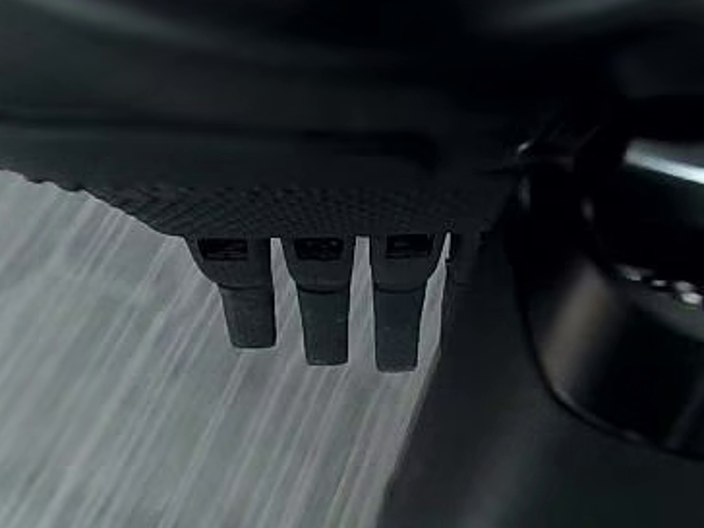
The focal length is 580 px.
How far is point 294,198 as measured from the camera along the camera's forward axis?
0.261 feet

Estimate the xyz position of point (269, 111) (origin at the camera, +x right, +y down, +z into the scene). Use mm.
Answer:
(-8, -14, 59)

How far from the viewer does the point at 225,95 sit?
0.057m

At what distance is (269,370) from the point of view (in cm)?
66.7

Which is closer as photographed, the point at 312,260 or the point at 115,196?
the point at 115,196

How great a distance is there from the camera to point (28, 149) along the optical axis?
0.068m

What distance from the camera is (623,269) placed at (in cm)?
5.3

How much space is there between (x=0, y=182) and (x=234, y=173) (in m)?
0.809

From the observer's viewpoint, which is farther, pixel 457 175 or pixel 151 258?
pixel 151 258

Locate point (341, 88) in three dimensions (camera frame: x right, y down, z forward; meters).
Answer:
(-0.001, -0.016, 0.056)

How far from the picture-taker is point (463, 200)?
0.250 ft

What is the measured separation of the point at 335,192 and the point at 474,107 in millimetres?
24

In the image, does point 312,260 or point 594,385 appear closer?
point 594,385

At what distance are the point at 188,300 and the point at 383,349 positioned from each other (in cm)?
57.1

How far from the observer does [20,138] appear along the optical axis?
0.217 feet

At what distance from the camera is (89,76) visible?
5.7 cm

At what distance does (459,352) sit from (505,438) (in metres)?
0.012

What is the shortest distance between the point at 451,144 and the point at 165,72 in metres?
0.028

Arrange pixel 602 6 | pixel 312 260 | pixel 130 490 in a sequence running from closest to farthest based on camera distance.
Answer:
pixel 602 6 < pixel 312 260 < pixel 130 490

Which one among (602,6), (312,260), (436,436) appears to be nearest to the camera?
(602,6)

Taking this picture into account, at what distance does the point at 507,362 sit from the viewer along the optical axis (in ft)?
0.198

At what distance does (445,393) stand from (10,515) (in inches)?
26.12

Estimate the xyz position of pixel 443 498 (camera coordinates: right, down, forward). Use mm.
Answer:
(11, 29, 69)
